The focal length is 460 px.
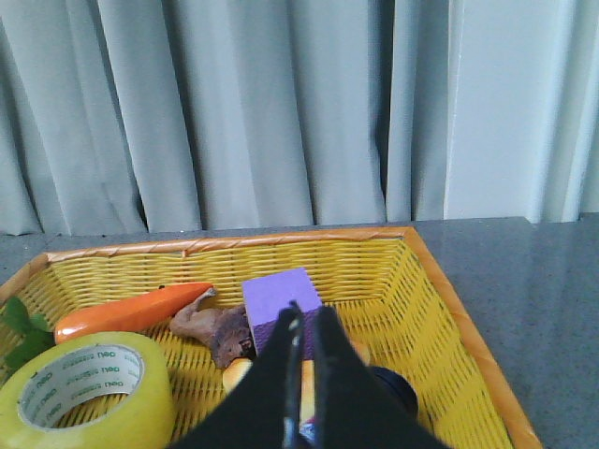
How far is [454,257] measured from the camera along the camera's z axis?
1.849 ft

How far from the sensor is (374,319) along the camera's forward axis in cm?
44.2

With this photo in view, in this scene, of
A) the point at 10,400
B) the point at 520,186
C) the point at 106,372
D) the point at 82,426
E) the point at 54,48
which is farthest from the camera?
the point at 520,186

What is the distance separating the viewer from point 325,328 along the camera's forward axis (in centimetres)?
9.8

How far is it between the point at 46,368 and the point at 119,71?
364 mm

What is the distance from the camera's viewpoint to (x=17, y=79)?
610 mm

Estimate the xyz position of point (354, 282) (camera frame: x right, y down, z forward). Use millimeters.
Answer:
(53, 69, 471)

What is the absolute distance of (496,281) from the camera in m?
0.511

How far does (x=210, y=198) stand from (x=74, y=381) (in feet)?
1.118

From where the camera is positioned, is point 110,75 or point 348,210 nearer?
point 110,75

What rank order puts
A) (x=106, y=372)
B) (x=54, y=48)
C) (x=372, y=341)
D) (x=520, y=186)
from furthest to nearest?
(x=520, y=186) → (x=54, y=48) → (x=372, y=341) → (x=106, y=372)

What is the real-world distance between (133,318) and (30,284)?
112mm

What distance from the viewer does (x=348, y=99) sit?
23.23 inches

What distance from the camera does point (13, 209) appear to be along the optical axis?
66.0cm

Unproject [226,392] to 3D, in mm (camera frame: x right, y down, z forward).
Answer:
(-58, 135, 349)

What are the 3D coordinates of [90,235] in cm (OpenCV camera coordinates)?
(-30.7, 2.9, 66.5)

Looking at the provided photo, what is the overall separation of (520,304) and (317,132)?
0.320 metres

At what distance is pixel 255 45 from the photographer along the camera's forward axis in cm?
55.3

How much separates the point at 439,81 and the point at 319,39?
0.163m

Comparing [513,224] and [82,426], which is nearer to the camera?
[82,426]

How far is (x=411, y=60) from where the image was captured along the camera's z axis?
0.561 meters

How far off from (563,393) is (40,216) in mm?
682

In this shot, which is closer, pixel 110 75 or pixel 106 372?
pixel 106 372
